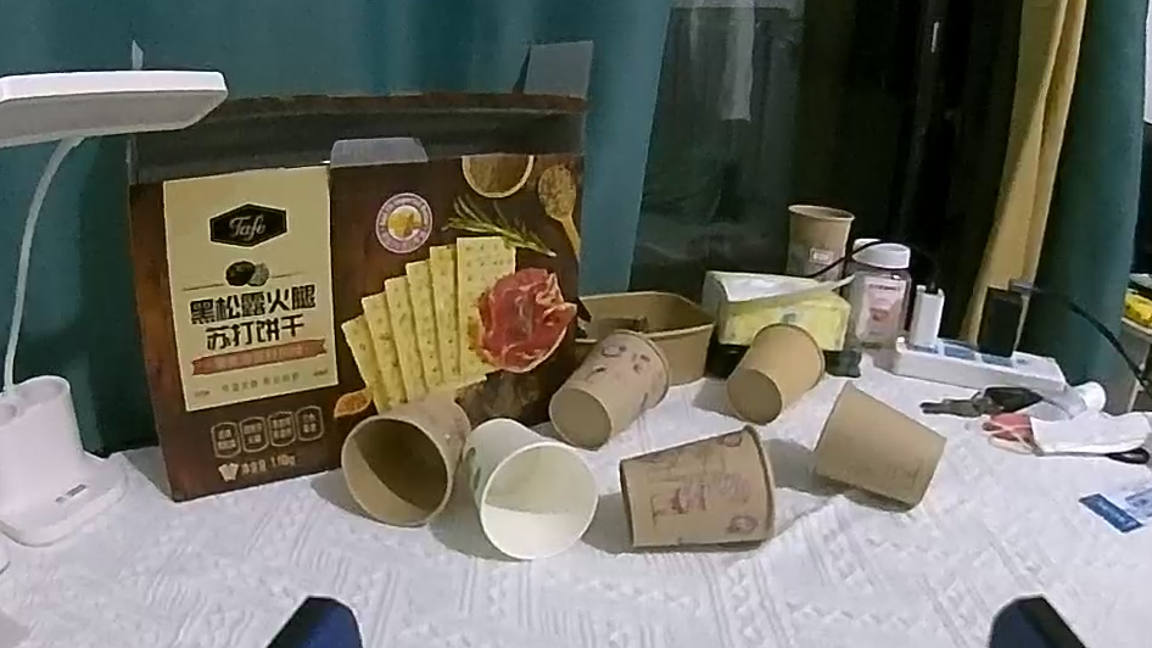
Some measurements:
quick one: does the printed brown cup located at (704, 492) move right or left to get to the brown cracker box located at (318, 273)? left
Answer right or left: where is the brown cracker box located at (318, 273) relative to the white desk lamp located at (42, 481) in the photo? right
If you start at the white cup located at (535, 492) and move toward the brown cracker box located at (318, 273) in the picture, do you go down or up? up
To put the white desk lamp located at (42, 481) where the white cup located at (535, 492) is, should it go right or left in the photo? right
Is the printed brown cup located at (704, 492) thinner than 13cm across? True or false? true
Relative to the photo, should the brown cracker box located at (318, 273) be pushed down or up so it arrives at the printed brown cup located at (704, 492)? down
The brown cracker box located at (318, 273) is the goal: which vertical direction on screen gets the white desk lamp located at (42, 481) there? up
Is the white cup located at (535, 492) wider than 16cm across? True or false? false
